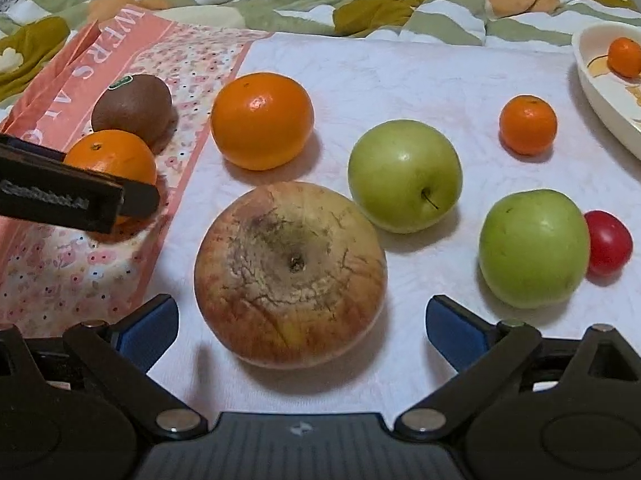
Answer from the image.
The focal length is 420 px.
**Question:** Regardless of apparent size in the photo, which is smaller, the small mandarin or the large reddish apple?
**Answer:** The small mandarin

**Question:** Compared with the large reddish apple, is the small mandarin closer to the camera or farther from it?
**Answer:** Farther

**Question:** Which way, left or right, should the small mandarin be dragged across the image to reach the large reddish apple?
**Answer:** Left

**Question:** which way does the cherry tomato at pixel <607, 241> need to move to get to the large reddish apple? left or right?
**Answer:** Left

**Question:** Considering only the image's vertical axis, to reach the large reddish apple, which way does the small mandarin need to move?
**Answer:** Down

